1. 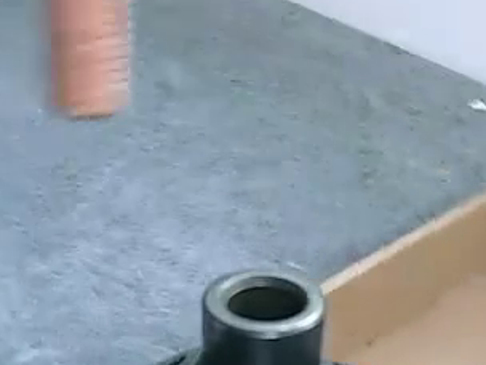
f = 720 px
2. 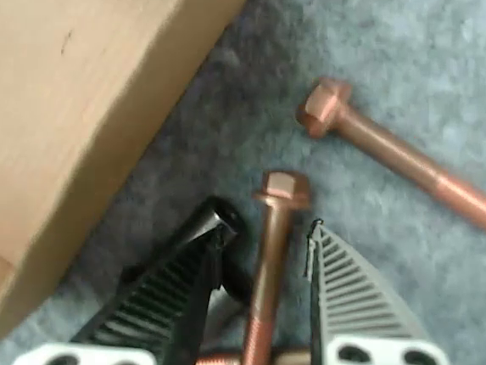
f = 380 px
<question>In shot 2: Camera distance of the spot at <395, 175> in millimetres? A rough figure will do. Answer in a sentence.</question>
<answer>Its depth is about 126 millimeters.</answer>
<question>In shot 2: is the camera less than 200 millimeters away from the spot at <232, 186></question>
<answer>Yes.</answer>
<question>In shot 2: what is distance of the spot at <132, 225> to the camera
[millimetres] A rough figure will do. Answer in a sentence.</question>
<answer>That's 144 millimeters.</answer>
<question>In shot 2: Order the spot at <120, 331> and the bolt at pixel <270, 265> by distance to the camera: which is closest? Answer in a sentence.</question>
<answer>The spot at <120, 331> is closest.</answer>
